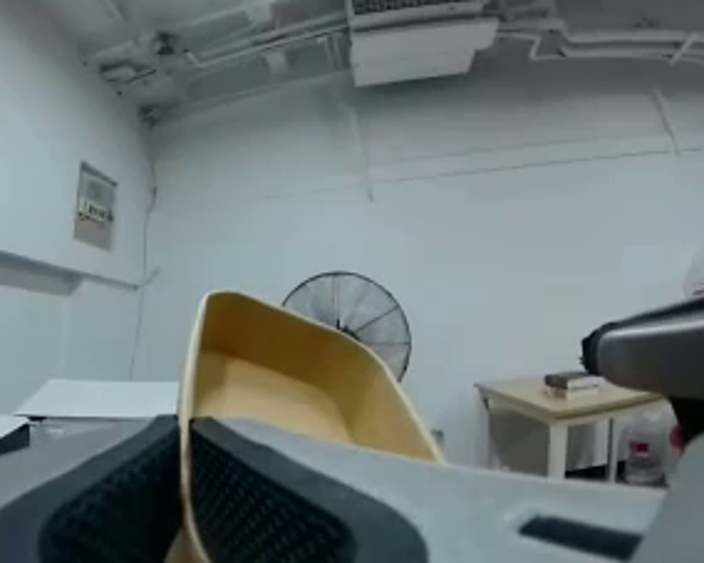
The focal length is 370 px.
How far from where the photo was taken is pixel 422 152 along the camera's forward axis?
2893 millimetres

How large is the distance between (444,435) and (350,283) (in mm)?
1286

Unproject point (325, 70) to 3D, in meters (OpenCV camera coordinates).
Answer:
(-0.109, -1.720, 2.888)

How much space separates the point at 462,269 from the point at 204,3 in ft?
8.50

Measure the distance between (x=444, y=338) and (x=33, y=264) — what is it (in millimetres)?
2721

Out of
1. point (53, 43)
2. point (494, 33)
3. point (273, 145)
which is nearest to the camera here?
point (53, 43)

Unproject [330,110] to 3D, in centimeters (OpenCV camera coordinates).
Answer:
(-10.0, -136.7, 291.7)

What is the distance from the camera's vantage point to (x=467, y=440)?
8.772 feet

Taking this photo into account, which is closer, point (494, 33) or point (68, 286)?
point (68, 286)

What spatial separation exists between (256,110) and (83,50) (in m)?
1.51

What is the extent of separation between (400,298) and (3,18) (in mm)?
3085

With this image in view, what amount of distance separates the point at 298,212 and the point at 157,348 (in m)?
1.56

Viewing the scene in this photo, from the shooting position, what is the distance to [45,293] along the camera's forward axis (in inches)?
67.59

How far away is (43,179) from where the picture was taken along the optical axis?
1542mm

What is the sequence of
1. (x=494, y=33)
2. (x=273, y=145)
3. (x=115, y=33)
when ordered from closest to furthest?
1. (x=115, y=33)
2. (x=494, y=33)
3. (x=273, y=145)

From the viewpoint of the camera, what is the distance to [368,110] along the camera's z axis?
2.93 metres

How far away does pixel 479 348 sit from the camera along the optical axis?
108.17 inches

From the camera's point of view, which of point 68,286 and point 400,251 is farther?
point 400,251

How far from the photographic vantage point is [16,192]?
1.34 m

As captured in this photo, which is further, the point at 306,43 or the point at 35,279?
the point at 306,43

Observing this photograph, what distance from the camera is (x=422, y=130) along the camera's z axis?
9.554 ft

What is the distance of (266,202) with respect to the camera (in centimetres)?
284.6

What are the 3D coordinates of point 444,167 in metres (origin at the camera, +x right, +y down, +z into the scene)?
(0.719, -0.821, 2.881)
